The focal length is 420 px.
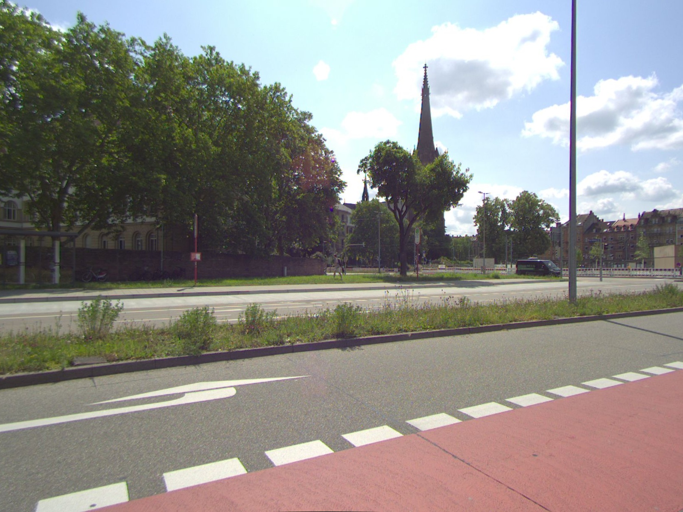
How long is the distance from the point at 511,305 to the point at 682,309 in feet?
21.5

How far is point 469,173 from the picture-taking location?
33874 millimetres

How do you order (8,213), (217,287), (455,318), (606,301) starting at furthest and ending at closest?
(8,213), (217,287), (606,301), (455,318)

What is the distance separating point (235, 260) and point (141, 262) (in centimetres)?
1031

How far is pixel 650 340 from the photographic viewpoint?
26.0ft

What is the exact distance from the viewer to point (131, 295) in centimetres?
1736

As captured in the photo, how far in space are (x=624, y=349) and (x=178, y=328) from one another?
7.43 metres

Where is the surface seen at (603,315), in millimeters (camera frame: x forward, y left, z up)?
(11121, -6803, -1491)

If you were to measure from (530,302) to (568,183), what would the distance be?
361cm

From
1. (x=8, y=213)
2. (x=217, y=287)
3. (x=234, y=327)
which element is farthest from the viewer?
(x=8, y=213)

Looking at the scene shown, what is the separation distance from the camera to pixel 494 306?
35.4ft

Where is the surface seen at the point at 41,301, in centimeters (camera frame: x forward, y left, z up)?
(1500, 1096, -157)

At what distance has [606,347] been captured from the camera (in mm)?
7340

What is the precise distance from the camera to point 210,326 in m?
7.66

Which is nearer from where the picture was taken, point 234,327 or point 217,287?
point 234,327

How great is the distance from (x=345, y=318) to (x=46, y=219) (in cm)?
3358

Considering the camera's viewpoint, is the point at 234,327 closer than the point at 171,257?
Yes

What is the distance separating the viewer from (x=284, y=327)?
7525mm

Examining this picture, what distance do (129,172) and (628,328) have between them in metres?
26.3

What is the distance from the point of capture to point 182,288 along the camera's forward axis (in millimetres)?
18952

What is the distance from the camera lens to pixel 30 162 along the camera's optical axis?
25623 millimetres

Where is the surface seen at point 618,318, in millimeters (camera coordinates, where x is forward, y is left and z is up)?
(10791, -6972, -1513)

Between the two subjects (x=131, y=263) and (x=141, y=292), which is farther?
(x=131, y=263)
